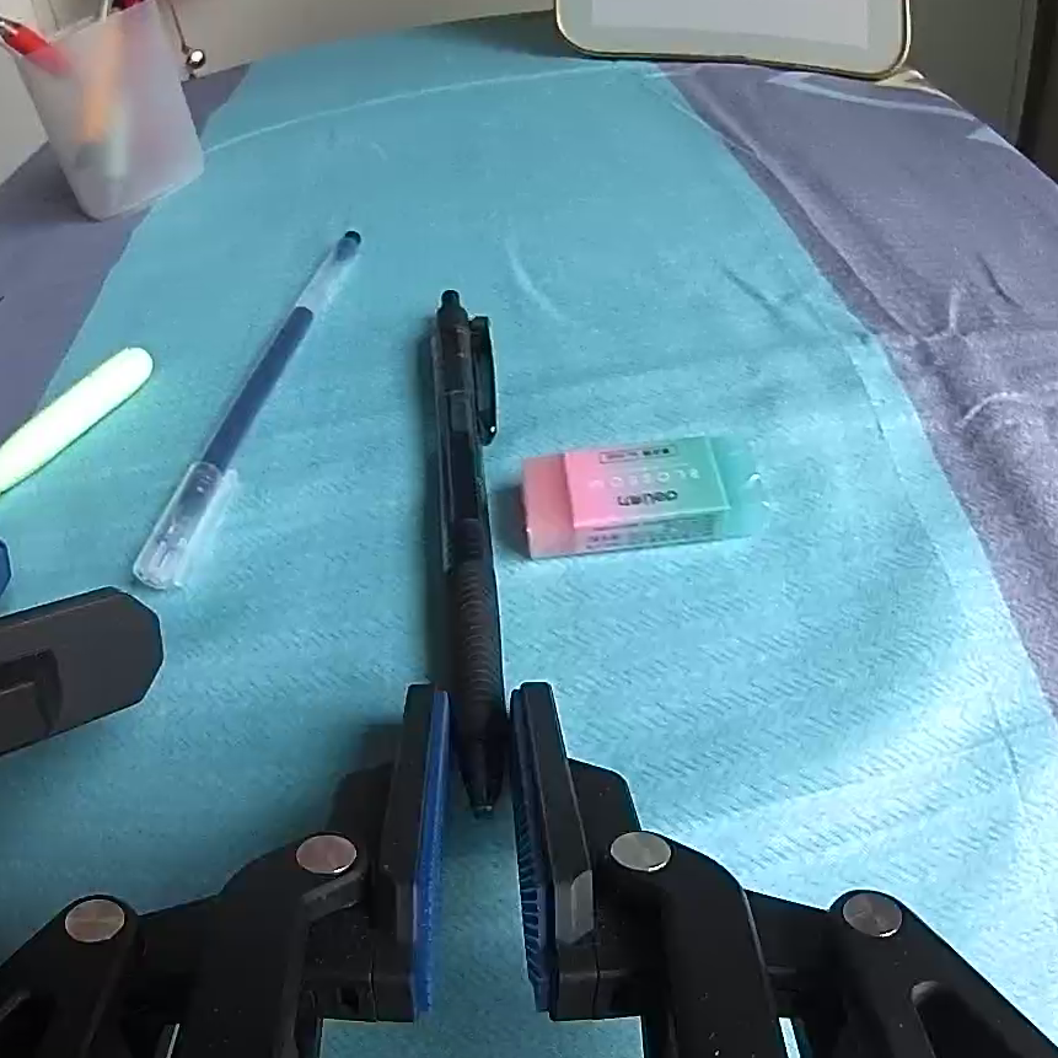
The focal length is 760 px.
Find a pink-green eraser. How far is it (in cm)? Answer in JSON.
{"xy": [640, 488], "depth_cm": 14.5}
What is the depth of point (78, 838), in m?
0.12
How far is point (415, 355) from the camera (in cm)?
19.8
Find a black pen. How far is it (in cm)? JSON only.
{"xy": [465, 521], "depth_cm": 14.9}
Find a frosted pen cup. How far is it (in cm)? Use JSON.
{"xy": [107, 111], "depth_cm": 27.6}
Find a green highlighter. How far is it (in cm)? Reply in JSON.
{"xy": [62, 423], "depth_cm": 19.3}
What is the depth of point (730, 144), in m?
0.26
